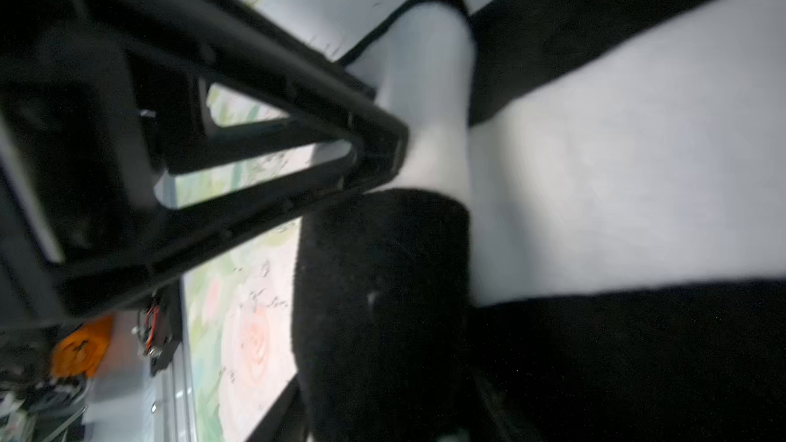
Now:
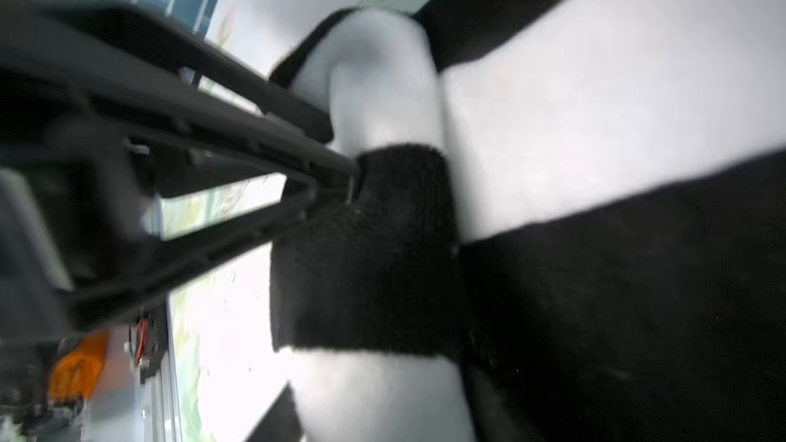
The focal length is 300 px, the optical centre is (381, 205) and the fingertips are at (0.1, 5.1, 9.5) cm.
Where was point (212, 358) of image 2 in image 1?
[236, 360]
